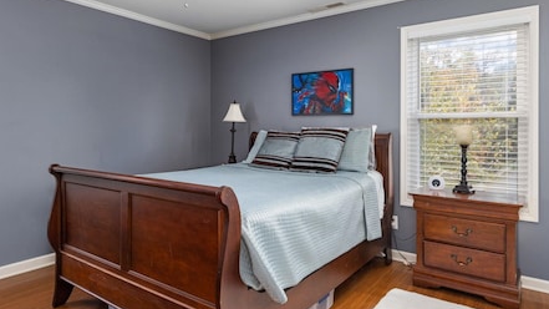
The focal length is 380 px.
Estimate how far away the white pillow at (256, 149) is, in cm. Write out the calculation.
Edge pixels: (261, 129), (249, 164)
Physical size: about 36.9 cm
Size in pixels = sqrt((261 - 249)^2 + (164 - 129)^2) = 37 px
Depth = focal length * physical size / size in pixels = 380 * 36.9 / 37 = 379.0 cm
